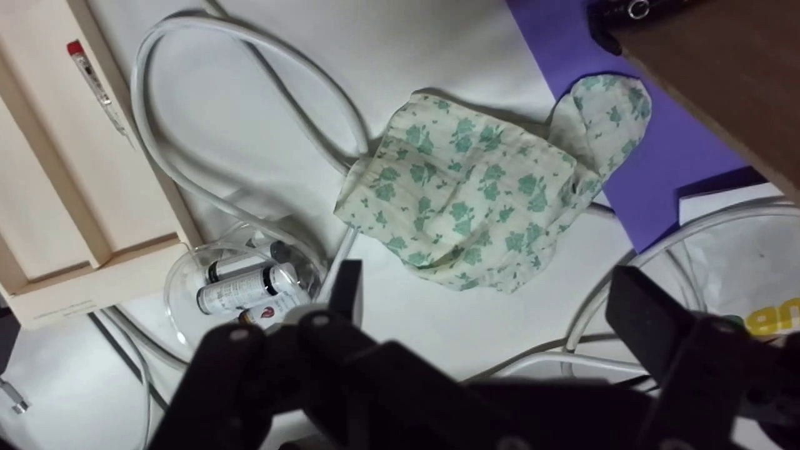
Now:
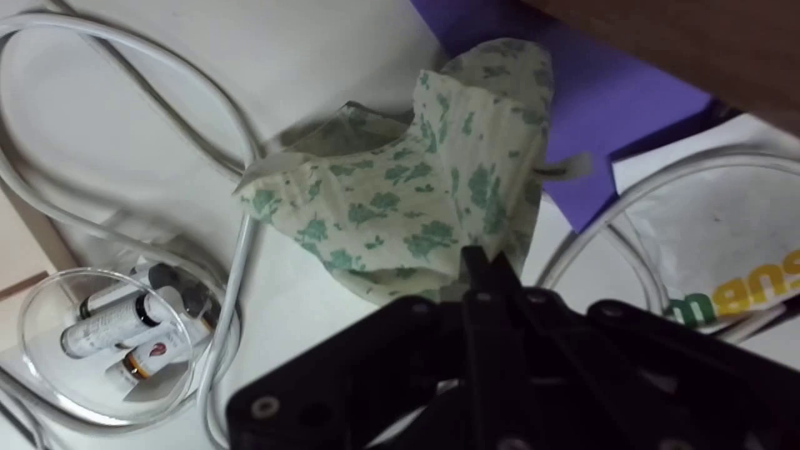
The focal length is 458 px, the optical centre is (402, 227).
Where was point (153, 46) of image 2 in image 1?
[294, 55]
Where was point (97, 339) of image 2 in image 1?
[228, 301]
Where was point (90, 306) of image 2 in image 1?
[218, 271]
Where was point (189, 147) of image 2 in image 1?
[309, 142]
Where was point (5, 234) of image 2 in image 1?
[141, 198]
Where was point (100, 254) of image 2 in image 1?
[218, 223]
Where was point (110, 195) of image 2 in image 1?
[234, 175]
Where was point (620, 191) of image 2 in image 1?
[681, 223]
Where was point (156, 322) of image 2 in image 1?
[276, 292]
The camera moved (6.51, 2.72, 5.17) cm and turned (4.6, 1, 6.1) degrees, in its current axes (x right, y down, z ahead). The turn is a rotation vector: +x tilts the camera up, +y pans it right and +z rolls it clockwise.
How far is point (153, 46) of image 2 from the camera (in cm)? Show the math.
Match in image 1: (294, 55)
Lens distortion: small
Without the rotation = (294, 55) rotated by (-4.6, -1, -6.1) degrees = (273, 108)
Parallax in x = 273 - 153 = 120 px
Pixels from centre = 273 - 402 = -129 px
Depth = (focal length * move right - pixels from centre * move ahead) / parallax = (458 * 6.51 - (-129) * 5.17) / 120 = (2981.58 - (-666.93)) / 120 = 3648.51 / 120 = 30.4 cm
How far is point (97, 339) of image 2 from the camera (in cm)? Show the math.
Match in image 1: (228, 301)
Lens distortion: small
Without the rotation = (228, 301) rotated by (-4.6, -1, -6.1) degrees = (227, 359)
Parallax in x = 227 - 97 = 130 px
Pixels from centre = 227 - 402 = -175 px
Depth = (focal length * move right - pixels from centre * move ahead) / parallax = (458 * 6.51 - (-175) * 5.17) / 130 = (2981.58 - (-904.75)) / 130 = 3886.33 / 130 = 29.9 cm
